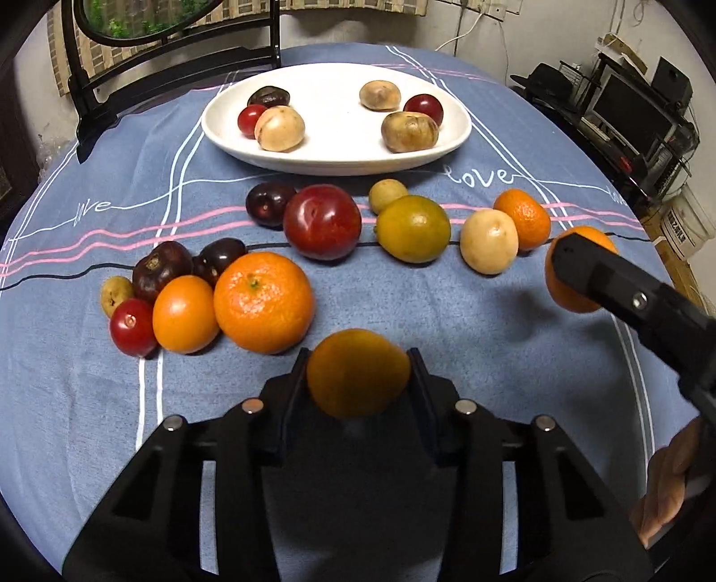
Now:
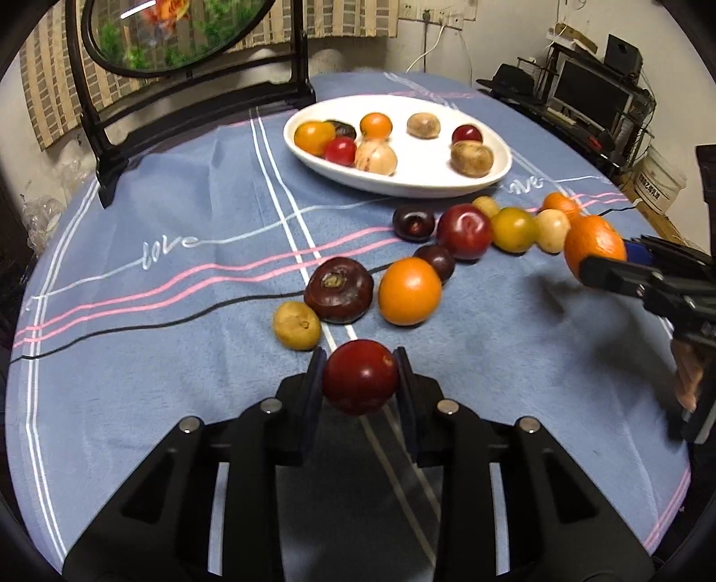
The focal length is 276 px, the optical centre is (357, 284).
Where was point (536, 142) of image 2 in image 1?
[535, 134]
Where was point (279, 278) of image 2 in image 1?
[138, 250]
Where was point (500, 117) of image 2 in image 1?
[500, 104]
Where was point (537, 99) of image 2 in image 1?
[573, 107]
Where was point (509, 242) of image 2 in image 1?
[393, 244]
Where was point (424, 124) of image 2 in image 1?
[375, 93]
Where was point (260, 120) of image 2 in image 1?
[229, 85]
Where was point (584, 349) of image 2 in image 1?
hidden
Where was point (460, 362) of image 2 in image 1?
[245, 387]
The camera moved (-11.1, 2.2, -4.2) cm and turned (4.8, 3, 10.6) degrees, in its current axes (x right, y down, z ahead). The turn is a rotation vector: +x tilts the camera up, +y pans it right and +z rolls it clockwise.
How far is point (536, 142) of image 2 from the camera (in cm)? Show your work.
In image 1: (535, 134)
Lens distortion: too large to triangulate
Depth by eye ~ 33.3 cm
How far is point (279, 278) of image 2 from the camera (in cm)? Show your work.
In image 1: (138, 250)
Lens distortion: too large to triangulate
Depth by eye ~ 18.3 cm
